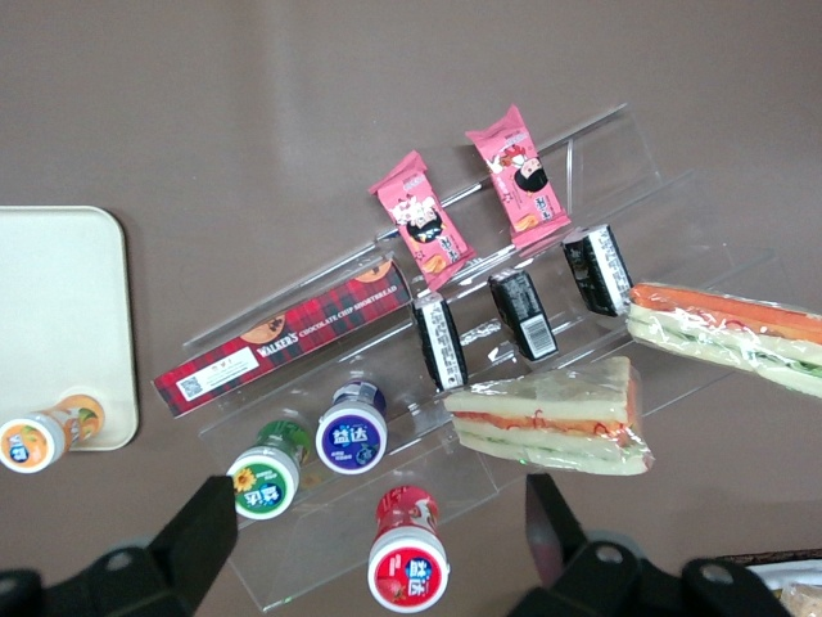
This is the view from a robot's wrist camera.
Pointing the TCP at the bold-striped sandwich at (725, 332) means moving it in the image up.
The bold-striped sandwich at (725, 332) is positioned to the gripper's right.
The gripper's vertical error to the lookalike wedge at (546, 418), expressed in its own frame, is 4.4 cm down.
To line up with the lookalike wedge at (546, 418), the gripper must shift right.
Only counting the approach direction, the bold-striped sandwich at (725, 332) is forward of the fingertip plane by 19.5 cm.
